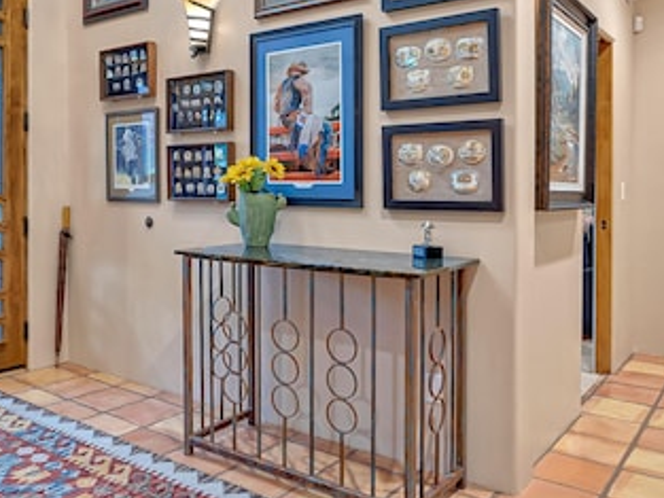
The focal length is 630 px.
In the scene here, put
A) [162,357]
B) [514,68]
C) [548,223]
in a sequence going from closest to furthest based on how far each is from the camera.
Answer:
[514,68]
[548,223]
[162,357]

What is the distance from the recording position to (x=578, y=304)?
11.2 ft

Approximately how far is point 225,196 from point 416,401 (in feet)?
4.88

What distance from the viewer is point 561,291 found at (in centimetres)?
312

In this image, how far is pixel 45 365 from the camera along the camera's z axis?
4.04 m

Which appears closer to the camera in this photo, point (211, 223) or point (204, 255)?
point (204, 255)

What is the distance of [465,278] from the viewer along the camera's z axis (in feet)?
8.45

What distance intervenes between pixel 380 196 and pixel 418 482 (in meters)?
1.15

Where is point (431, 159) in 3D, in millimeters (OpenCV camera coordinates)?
(394, -365, 2598)

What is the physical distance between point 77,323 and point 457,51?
2974mm

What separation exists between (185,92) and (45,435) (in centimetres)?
186

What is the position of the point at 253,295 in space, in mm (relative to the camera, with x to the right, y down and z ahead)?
(-389, 221, 3075)

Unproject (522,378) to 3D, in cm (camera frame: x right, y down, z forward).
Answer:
(73, 50, 260)

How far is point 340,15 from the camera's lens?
2787mm

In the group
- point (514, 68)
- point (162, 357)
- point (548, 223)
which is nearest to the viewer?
point (514, 68)

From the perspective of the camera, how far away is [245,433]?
307 cm

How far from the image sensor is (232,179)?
2744mm

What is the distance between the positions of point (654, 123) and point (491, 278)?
2758mm

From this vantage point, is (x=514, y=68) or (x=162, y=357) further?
(x=162, y=357)

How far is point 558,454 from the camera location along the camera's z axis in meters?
2.98

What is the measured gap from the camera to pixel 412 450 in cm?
225

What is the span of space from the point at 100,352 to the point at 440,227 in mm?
2452

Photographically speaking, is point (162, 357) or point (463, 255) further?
point (162, 357)
